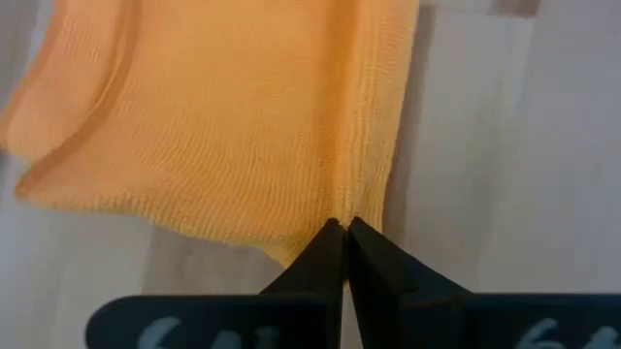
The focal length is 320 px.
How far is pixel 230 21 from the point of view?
12.5 centimetres

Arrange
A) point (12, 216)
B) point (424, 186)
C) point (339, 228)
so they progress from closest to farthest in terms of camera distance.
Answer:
1. point (339, 228)
2. point (424, 186)
3. point (12, 216)

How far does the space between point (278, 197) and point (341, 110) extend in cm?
4.0

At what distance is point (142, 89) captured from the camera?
12.8 centimetres

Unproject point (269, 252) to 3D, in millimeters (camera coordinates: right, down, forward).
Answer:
(-17, 29, 120)

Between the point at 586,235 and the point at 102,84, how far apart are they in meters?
0.193

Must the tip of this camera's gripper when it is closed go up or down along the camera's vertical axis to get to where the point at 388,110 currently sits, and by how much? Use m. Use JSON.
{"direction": "up", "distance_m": 0.044}

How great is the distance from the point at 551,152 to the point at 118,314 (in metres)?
0.133

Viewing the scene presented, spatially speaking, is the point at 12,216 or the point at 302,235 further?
the point at 12,216

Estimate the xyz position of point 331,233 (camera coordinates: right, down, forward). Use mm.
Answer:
(5, 16, 90)

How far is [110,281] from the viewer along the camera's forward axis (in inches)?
5.73

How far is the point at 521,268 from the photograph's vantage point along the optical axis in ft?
0.369

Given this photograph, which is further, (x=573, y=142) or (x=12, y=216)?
(x=12, y=216)

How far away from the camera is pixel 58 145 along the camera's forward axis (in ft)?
0.412

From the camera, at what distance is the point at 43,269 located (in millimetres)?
153

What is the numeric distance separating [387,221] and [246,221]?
0.175 feet

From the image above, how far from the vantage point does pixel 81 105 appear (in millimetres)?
128

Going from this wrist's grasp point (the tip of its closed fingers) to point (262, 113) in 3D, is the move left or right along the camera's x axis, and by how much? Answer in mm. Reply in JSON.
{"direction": "left", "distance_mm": 30}

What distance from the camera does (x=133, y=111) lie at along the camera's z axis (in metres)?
0.127

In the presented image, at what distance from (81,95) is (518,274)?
185 mm

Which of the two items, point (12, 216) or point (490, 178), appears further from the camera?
point (12, 216)

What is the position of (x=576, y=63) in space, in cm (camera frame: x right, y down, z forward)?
(9.2, -4.0, 10.8)

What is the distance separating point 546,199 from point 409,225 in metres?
0.048

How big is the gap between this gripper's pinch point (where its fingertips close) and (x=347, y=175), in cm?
2.0

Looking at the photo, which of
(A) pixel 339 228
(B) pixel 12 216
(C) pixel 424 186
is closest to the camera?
(A) pixel 339 228

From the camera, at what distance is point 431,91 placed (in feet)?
0.387

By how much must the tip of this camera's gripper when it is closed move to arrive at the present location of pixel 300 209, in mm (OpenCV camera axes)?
(-15, -7, 5)
